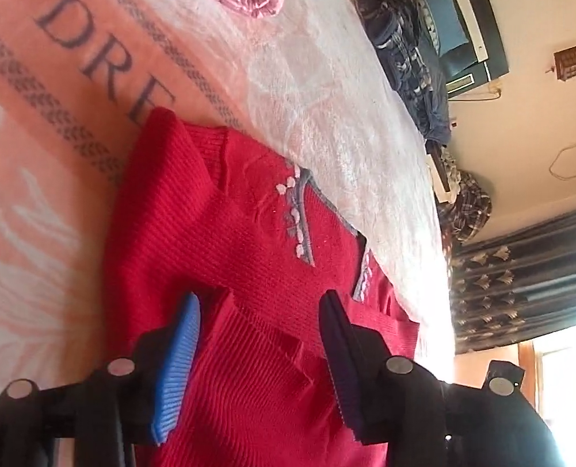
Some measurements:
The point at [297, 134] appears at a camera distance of 0.371 m.
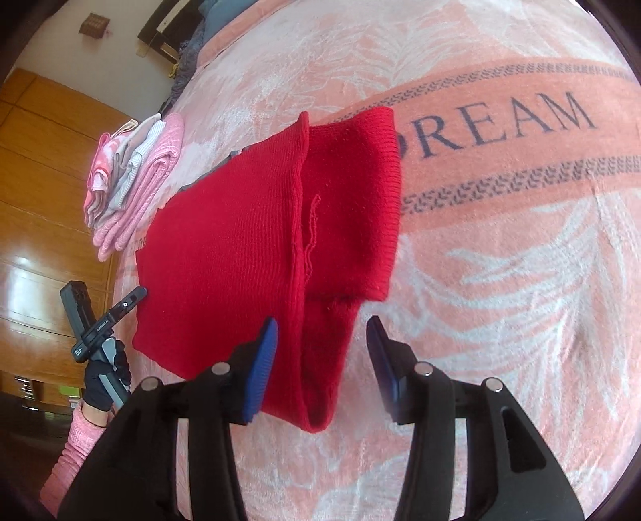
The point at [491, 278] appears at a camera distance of 0.110 m.
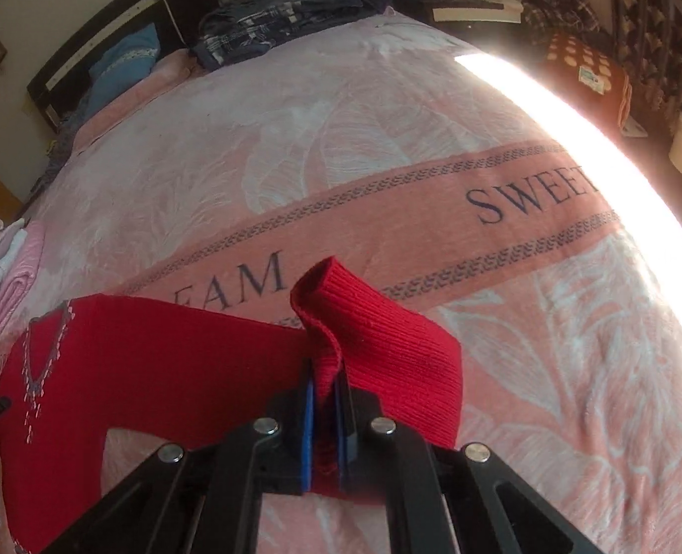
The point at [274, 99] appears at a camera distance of 0.460 m.
